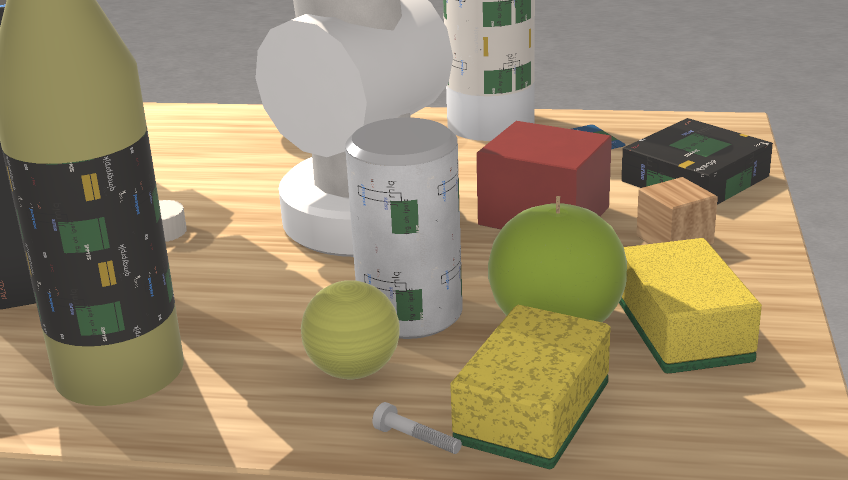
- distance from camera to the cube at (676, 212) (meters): 0.779
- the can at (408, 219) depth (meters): 0.674
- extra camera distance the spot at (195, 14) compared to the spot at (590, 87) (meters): 0.723
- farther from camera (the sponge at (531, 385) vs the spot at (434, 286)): spot at (434, 286)
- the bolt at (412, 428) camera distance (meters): 0.617
